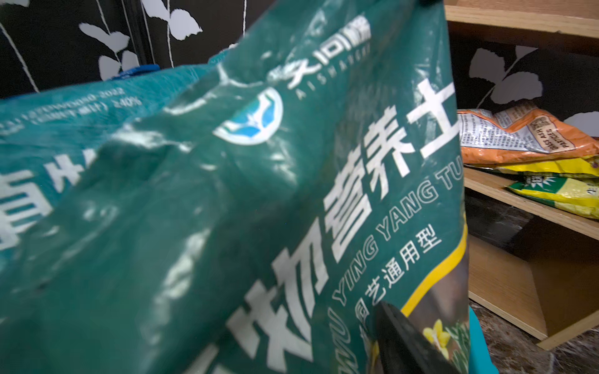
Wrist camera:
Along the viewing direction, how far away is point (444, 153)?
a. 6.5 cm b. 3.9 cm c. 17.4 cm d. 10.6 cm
d. 10.6 cm
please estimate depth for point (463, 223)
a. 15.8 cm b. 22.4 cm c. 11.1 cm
c. 11.1 cm
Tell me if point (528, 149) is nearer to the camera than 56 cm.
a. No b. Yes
b. Yes
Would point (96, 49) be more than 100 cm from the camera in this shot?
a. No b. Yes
a. No
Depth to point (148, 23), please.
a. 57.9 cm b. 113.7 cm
a. 57.9 cm
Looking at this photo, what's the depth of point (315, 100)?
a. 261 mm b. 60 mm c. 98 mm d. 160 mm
b. 60 mm
